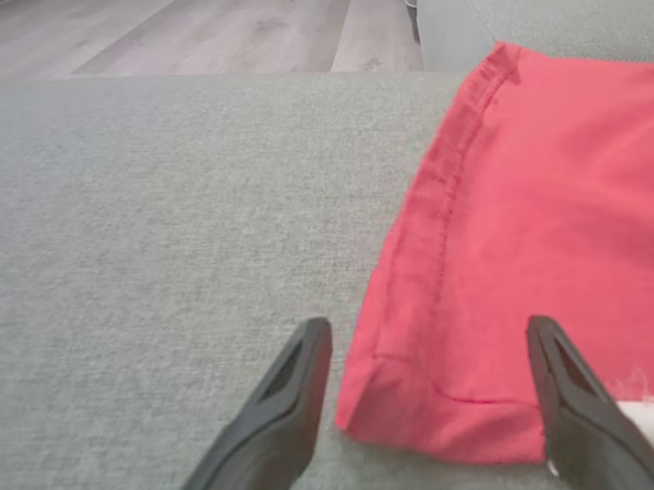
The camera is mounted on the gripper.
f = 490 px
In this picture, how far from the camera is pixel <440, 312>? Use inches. About 5.6 inches from the camera.
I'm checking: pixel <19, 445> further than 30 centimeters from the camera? No.
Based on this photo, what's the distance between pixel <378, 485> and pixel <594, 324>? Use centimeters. My estimate is 7.7 centimeters.
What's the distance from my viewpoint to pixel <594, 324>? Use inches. About 5.2 inches from the camera.
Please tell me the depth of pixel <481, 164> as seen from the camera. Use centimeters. Around 20.4 centimeters.
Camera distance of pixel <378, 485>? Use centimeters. It's roughly 10.9 centimeters from the lens.
